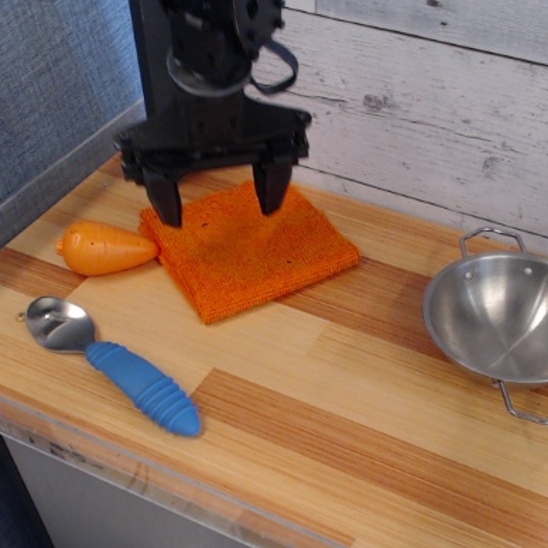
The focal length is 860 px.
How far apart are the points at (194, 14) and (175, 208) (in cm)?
12.5
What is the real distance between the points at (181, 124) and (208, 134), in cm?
2.0
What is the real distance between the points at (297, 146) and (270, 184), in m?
0.026
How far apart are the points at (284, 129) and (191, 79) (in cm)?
6.5
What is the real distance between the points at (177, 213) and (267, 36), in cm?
12.0
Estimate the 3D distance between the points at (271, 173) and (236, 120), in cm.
4.4
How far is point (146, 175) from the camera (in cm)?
44.9
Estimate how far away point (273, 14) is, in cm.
39.8
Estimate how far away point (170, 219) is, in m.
0.481
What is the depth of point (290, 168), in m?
0.470
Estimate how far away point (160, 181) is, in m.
0.450
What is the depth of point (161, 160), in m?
0.450
